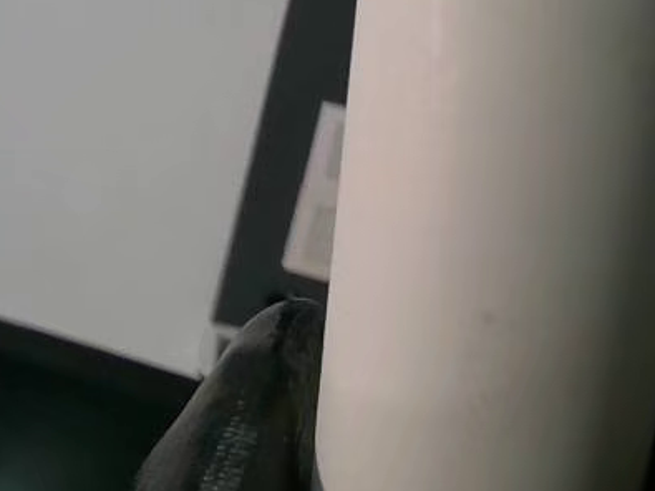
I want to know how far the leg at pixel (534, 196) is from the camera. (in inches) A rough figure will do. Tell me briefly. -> That's 2 inches.
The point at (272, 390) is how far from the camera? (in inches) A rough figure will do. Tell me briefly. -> That's 3 inches.
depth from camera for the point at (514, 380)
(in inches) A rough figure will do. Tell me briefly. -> Depth: 2 inches.
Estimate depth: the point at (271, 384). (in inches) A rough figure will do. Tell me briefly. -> 3 inches from the camera.
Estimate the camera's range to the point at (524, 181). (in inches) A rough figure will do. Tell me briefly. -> Roughly 2 inches.
